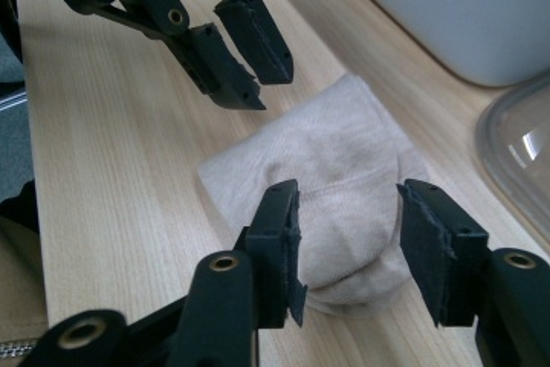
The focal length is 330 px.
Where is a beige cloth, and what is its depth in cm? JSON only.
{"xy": [336, 146], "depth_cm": 13.1}
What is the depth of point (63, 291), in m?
0.144
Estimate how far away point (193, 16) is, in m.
0.226
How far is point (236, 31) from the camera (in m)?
0.147
